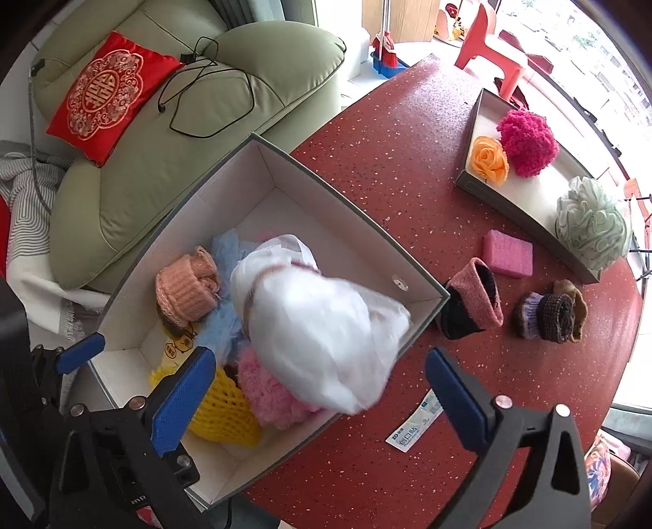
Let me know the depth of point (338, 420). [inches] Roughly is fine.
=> Looks like 9 in.
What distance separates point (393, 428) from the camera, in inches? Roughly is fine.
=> 9 in or so.
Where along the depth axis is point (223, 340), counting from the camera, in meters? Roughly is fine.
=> Roughly 0.20 m from the viewpoint.
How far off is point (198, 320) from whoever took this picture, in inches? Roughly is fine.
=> Looks like 9 in.
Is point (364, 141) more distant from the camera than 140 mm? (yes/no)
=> yes
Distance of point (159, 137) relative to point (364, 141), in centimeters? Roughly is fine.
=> roughly 45 cm
